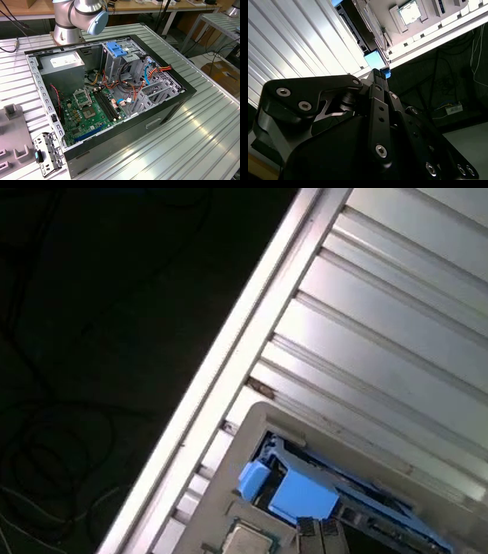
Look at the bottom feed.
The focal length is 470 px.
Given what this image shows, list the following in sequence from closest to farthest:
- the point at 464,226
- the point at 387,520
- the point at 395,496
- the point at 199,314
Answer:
the point at 387,520 < the point at 395,496 < the point at 464,226 < the point at 199,314

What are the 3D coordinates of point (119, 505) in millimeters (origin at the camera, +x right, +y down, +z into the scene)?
(-319, 345, 1238)

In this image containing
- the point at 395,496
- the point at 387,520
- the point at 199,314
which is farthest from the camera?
the point at 199,314

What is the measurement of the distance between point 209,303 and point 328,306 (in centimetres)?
87.8

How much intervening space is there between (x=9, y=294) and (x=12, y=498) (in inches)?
20.97

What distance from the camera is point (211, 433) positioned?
0.374 metres

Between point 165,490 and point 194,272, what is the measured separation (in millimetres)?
925

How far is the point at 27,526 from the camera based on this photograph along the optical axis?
1.265m

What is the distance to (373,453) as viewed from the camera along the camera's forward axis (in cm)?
36.6

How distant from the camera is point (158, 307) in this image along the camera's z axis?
4.049ft

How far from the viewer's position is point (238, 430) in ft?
1.208

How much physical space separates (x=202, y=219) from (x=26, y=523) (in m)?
0.918

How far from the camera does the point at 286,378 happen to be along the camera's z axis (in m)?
0.372

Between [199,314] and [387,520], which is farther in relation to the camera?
[199,314]

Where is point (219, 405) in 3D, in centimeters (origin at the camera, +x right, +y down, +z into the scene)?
(-1.9, 2.7, 37.5)

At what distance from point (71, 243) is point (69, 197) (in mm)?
119

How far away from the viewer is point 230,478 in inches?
14.39

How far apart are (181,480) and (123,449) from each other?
911 mm

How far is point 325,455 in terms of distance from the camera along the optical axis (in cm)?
35.6

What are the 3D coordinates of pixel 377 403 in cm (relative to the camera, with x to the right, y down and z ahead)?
(10.7, 2.6, 36.5)

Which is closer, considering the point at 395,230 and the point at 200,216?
the point at 395,230

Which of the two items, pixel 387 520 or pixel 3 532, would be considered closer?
pixel 387 520

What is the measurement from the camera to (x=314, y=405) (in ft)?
1.213
